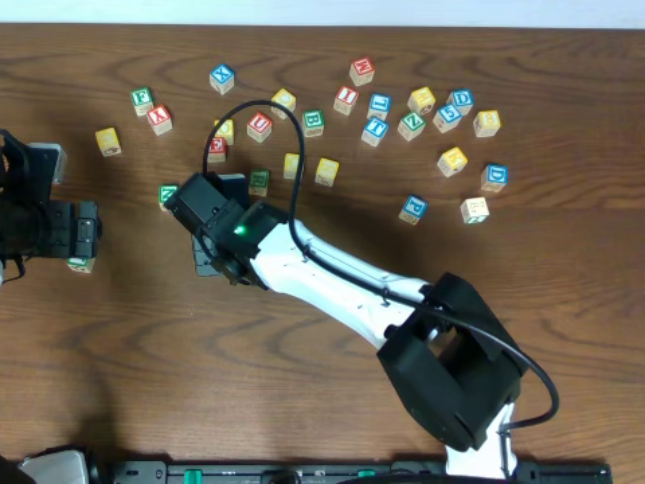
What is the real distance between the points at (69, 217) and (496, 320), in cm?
45.6
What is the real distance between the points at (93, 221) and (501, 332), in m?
0.45
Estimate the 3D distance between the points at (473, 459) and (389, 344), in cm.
19.6
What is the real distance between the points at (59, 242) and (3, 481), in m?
0.32
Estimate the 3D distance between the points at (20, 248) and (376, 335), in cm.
38.1
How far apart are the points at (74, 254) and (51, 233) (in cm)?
3.7
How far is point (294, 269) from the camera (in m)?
0.57
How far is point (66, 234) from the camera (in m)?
0.69
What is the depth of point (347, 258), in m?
0.55
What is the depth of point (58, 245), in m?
0.69
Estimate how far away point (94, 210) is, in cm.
71.3
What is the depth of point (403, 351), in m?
0.46
